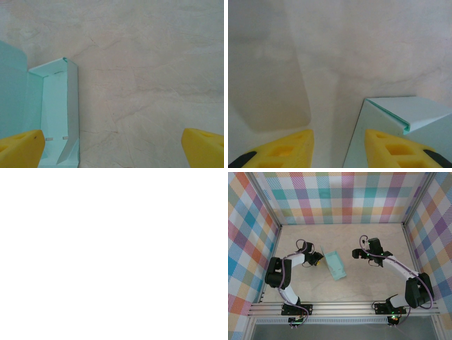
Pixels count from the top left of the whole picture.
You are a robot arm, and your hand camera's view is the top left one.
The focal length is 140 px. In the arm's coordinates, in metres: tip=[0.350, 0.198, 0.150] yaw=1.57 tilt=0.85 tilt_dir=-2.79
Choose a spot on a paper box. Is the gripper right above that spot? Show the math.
Paper box: at (54, 115)
Where the gripper would land: (144, 133)
Gap right in the picture ≈ -0.185 m
Gap up in the picture ≈ 0.034 m
Picture right, in the arm's axes = (cos(yaw), sin(yaw)) = (cos(1.57), sin(1.57)) = (0.001, 1.000)
Picture up, in the arm's axes = (-sin(yaw), cos(yaw)) = (-1.000, 0.001)
Move = gap right × picture right + gap up × picture up = -0.185 × (0.001, 1.000) + 0.034 × (-1.000, 0.001) = (-0.034, -0.185) m
Target = tip + move = (0.350, 0.198) + (-0.034, -0.185) = (0.316, 0.013) m
Distance to move = √((-0.034)² + (-0.185)²) = 0.188 m
Lined up (within 0.02 m)? 0.188 ≥ 0.02, so no
